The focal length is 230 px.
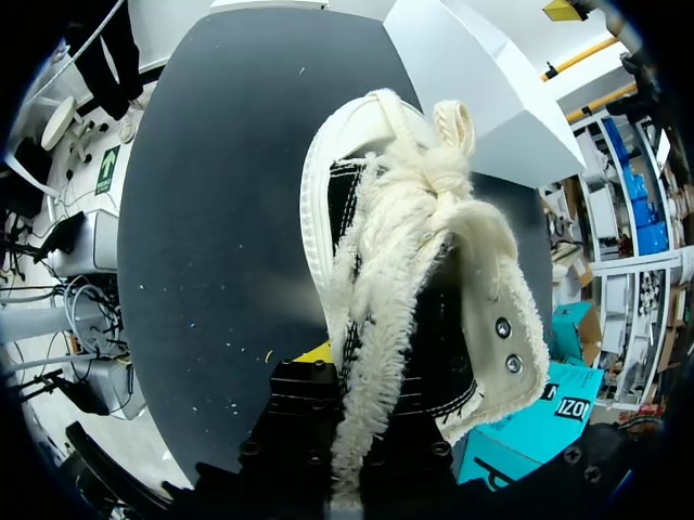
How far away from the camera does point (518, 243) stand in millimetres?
298

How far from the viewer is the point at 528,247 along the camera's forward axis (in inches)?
12.17

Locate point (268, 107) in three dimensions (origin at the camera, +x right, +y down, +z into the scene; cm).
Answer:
(-8.8, -16.2, 19.7)

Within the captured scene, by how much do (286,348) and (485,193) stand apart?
0.318 metres

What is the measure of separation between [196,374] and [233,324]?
0.065m

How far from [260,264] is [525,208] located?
427 millimetres

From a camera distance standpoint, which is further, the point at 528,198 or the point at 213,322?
the point at 528,198

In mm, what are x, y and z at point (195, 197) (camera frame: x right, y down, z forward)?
(-140, -54, 169)

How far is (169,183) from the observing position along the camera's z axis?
0.161 meters

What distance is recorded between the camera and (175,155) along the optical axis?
0.163 m

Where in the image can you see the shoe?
[477,272]

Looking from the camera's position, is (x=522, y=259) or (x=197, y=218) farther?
(x=522, y=259)

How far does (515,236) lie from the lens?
0.297 m

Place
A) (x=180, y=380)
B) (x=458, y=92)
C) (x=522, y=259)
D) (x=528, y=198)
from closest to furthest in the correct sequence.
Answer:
1. (x=180, y=380)
2. (x=458, y=92)
3. (x=522, y=259)
4. (x=528, y=198)

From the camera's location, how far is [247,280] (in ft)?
0.585

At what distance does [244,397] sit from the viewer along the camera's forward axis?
0.163m

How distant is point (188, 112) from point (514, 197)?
487 millimetres

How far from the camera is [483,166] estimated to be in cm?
25.5
